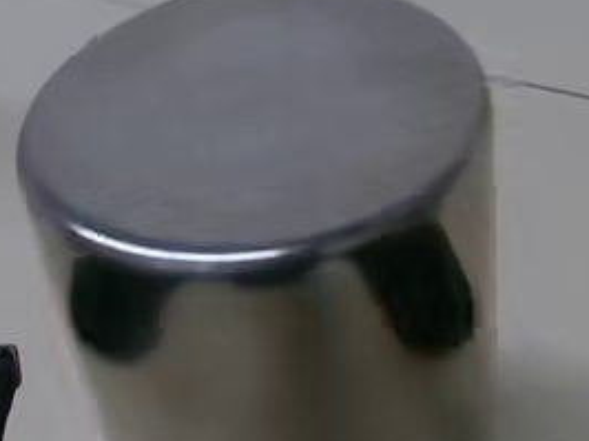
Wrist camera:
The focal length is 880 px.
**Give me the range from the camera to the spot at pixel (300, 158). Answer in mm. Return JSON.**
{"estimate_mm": 90}

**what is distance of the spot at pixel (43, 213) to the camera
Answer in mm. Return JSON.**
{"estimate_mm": 89}

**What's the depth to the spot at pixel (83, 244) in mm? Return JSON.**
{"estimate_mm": 86}

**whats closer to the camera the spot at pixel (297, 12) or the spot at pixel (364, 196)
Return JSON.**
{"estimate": "spot at pixel (364, 196)"}

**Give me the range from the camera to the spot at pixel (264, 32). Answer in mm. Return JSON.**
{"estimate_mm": 108}

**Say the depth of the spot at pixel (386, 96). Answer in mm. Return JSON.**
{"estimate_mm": 97}

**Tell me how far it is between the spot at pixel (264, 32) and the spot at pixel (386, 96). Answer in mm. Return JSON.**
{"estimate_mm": 20}

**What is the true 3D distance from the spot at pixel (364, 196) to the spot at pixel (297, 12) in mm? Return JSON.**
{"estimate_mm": 35}

